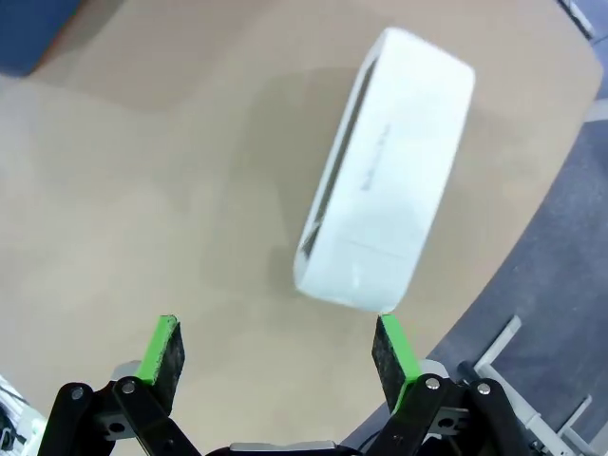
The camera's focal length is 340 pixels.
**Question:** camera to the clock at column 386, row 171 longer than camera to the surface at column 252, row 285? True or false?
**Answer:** False.

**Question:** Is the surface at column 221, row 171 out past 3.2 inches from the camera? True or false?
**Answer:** True.

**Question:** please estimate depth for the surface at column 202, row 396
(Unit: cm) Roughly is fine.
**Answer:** Close to 22 centimetres.

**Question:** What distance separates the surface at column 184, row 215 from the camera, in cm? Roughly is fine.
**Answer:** Its depth is about 21 centimetres.

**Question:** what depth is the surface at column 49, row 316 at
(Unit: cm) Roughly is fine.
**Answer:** I'd say 21 centimetres.

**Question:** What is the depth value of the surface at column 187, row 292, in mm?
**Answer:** About 214 millimetres.

